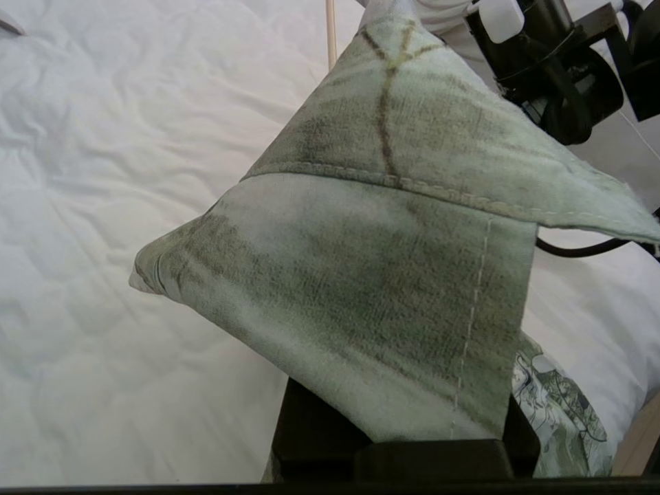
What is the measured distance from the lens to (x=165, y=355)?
39.6 centimetres

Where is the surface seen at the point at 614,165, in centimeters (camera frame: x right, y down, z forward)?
(67.2, -19.4, 104.9)

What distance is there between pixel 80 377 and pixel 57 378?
0.058ft

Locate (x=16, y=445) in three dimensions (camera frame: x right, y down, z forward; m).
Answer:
(-0.245, 0.155, 0.343)

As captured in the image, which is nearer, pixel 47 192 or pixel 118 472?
pixel 118 472

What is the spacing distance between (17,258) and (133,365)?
159 mm

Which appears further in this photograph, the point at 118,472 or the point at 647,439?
the point at 647,439

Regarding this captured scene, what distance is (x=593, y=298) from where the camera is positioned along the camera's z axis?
51.8 centimetres

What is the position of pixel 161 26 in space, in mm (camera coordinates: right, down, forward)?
(-240, -314, 633)

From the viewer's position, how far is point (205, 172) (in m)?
0.51

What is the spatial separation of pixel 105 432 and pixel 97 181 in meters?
0.26

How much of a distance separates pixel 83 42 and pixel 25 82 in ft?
0.34

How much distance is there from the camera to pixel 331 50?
658 mm

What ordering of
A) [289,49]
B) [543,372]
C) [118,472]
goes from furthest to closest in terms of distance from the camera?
[289,49] > [543,372] > [118,472]

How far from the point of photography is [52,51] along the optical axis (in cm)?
57.0

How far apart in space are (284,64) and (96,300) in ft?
1.34

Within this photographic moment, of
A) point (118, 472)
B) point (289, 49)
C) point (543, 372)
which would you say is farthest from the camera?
point (289, 49)

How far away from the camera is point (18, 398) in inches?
14.14

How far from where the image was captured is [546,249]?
1.738ft

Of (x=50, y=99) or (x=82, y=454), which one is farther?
(x=50, y=99)

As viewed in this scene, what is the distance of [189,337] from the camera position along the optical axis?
1.335 feet

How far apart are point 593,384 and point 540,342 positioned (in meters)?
0.07

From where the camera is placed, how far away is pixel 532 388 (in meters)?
0.44
